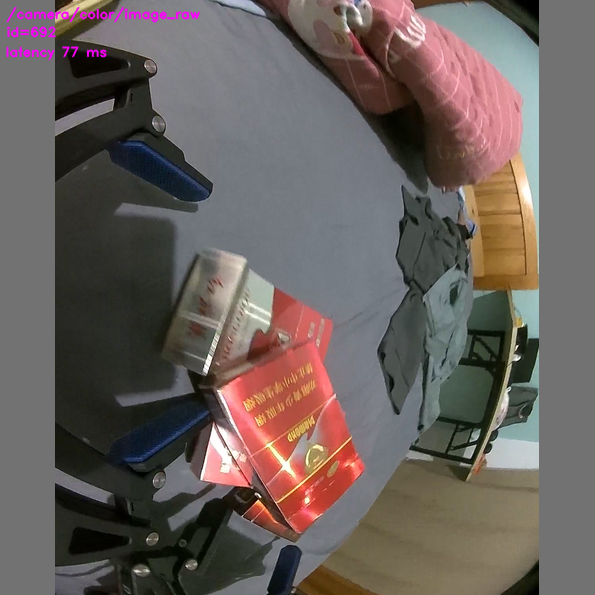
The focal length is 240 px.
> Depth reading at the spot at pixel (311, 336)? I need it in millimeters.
It's about 163 mm away.
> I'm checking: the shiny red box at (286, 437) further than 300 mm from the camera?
no
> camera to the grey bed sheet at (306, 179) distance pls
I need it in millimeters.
It's roughly 206 mm from the lens.
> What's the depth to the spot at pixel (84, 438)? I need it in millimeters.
About 81 mm from the camera.
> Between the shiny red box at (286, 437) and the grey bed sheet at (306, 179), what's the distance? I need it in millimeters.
I'd say 198 mm.
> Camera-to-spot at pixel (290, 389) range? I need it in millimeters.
The depth is 118 mm.
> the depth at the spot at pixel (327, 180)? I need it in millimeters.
Estimated at 228 mm.
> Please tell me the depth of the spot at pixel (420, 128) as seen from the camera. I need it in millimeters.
It's 363 mm away.
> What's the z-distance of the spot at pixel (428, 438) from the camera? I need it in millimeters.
The depth is 1752 mm.
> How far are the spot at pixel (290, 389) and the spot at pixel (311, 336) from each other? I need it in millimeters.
Roughly 51 mm in a straight line.
